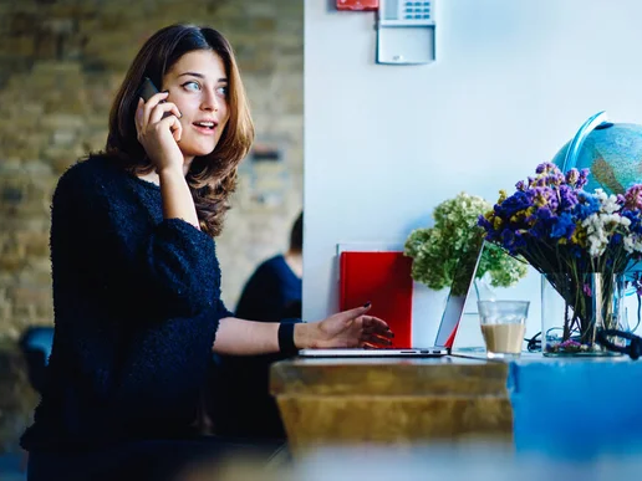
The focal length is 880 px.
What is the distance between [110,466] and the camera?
147 cm

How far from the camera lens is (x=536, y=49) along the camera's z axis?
2.21 m

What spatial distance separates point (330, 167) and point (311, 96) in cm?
18

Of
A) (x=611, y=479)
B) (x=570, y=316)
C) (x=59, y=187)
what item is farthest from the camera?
(x=59, y=187)

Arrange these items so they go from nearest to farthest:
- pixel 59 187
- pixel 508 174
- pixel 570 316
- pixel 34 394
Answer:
pixel 570 316 < pixel 59 187 < pixel 508 174 < pixel 34 394

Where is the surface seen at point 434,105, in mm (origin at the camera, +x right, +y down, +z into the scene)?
(286, -341, 2212)

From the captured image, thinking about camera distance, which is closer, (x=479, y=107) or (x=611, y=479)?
(x=611, y=479)

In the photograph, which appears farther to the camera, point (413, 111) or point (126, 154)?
point (413, 111)

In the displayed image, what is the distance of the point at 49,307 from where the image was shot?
19.4 ft

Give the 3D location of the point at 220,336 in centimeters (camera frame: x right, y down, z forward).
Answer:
(-23, 22, 203)

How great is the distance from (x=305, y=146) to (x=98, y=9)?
4214mm

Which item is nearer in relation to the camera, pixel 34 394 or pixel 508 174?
pixel 508 174

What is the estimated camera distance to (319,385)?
1.07m

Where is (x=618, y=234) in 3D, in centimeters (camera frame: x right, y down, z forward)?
(47, -1, 140)

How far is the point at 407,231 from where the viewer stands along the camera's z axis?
2.21 meters

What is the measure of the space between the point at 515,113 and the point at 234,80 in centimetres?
72

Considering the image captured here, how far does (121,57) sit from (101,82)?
0.71 feet

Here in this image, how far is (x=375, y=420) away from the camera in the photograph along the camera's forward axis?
1053 mm

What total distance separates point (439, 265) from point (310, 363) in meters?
1.00

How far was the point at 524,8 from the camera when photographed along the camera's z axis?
2.22 metres

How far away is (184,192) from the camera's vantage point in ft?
5.57

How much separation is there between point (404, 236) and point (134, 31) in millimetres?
4226

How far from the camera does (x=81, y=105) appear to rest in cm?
595
